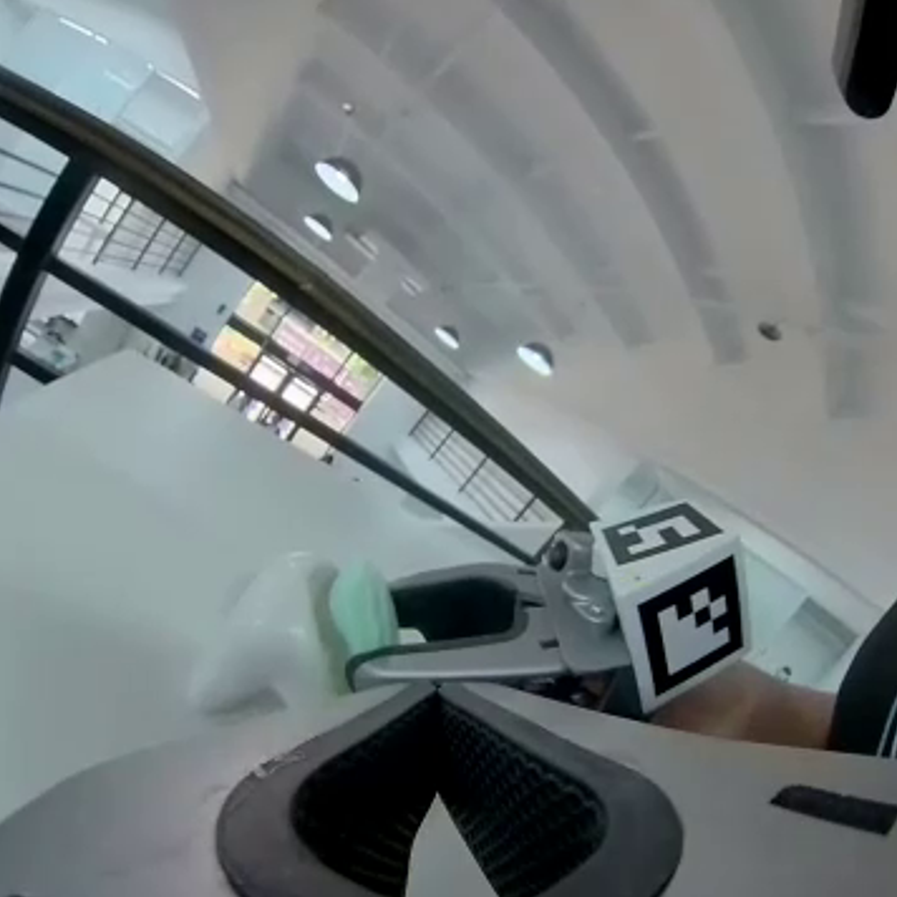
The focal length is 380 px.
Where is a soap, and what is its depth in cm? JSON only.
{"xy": [364, 623], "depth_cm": 18.0}
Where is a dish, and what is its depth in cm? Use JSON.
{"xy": [258, 628], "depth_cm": 17.0}
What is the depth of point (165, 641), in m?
0.180
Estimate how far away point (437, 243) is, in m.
5.372
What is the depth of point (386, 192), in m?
4.752
